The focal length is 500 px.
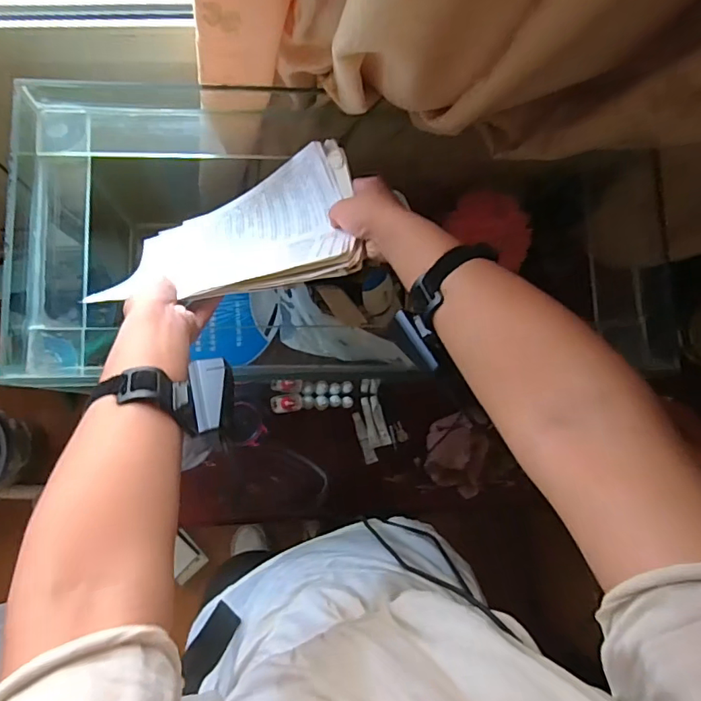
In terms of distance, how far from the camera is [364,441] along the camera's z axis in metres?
0.96

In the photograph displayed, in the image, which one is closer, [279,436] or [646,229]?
[646,229]

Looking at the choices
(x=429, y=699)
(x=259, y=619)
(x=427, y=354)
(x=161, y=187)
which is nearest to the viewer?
(x=429, y=699)

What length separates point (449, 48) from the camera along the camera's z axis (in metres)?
0.40

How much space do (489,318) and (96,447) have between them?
278 millimetres

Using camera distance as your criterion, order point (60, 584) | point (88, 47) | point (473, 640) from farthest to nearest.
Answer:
1. point (88, 47)
2. point (473, 640)
3. point (60, 584)

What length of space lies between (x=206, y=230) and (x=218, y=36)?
0.24m

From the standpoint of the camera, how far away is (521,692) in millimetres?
280

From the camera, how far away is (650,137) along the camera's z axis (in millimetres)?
448

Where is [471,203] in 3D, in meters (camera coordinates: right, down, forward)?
(0.182, -0.224, 0.789)

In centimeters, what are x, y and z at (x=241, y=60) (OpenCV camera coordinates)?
(-11.4, -29.8, 51.9)

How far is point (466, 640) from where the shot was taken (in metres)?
0.33

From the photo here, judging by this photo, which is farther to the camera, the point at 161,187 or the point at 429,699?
the point at 161,187

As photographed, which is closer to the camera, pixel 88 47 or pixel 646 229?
pixel 646 229

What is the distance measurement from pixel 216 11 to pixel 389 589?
0.57 meters

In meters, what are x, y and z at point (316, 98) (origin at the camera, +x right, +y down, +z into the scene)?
(-0.043, -0.301, 0.608)

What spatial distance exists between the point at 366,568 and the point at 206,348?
0.53 metres

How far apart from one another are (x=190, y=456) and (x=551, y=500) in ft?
2.41

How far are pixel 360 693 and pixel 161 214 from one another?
877mm

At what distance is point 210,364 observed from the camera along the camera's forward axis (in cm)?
40.1

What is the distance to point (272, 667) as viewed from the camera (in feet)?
1.29

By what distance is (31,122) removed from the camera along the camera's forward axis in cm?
56.2

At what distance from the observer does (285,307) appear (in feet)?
3.01
